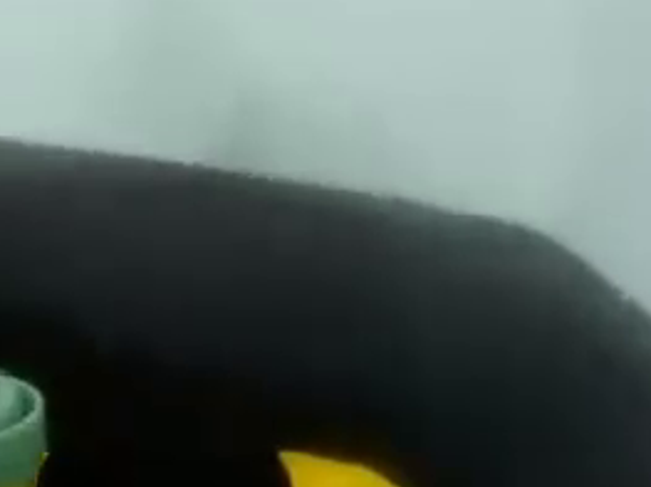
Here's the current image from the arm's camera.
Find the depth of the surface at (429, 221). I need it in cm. around 53.5 cm
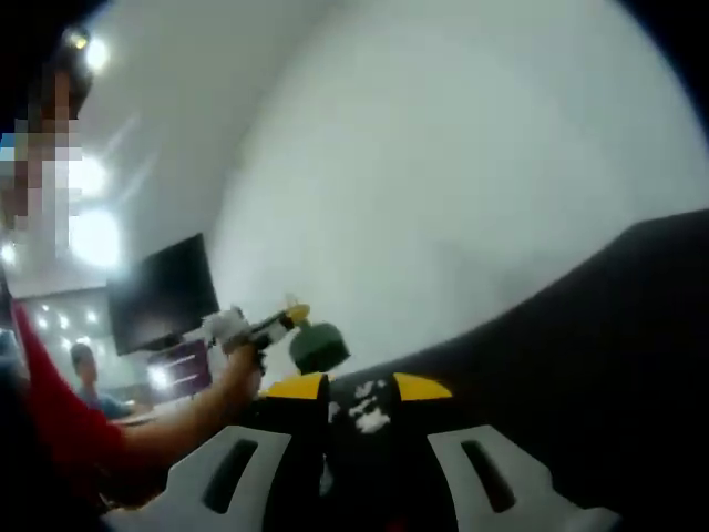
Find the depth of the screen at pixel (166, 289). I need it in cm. around 73.7 cm
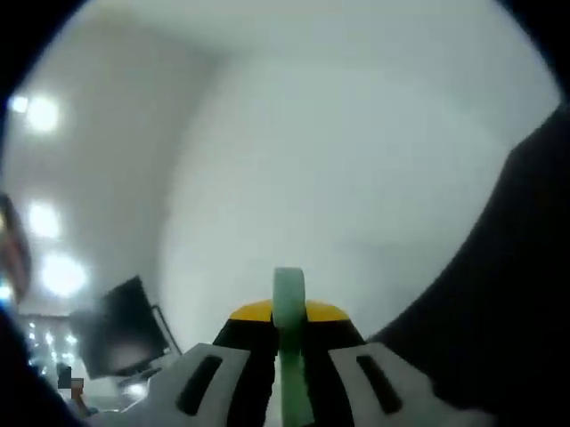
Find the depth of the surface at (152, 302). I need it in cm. around 168.8 cm
